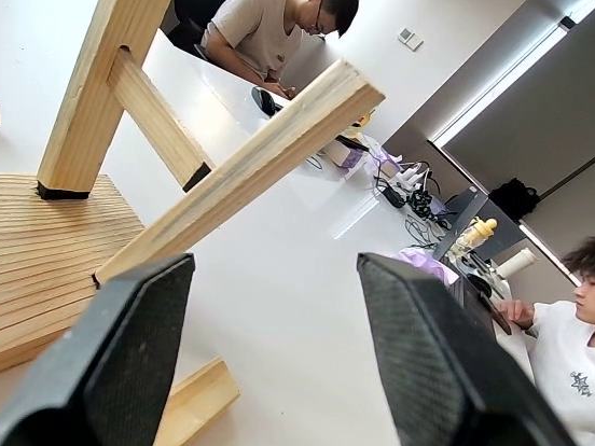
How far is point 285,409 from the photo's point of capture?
0.918 feet

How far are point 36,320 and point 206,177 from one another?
130 mm

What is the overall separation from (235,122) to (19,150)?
446 mm

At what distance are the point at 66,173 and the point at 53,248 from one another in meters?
0.060

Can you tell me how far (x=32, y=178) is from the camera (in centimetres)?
24.7

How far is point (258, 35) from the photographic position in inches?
52.07

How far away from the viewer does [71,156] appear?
239mm

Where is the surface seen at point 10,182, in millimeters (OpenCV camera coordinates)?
(-208, -29, 232)

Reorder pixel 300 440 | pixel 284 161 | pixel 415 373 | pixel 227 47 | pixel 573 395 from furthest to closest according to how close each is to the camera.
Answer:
pixel 227 47, pixel 573 395, pixel 300 440, pixel 284 161, pixel 415 373

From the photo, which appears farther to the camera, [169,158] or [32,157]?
[32,157]

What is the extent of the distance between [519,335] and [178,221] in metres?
1.197

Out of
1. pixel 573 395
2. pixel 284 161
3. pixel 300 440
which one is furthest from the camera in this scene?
pixel 573 395

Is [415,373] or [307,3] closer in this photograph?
[415,373]

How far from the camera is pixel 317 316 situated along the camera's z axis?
0.409 meters

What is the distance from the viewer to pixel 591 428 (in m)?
0.777

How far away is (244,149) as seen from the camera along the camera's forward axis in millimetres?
169

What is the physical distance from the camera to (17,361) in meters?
0.177

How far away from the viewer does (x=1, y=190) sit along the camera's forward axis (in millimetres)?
223

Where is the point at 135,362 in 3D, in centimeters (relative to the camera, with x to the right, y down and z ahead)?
(-3.3, 2.9, 6.5)

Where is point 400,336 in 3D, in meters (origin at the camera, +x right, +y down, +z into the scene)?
(0.023, 0.026, 0.073)

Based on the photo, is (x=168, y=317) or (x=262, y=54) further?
(x=262, y=54)

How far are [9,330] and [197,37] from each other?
1.499 meters
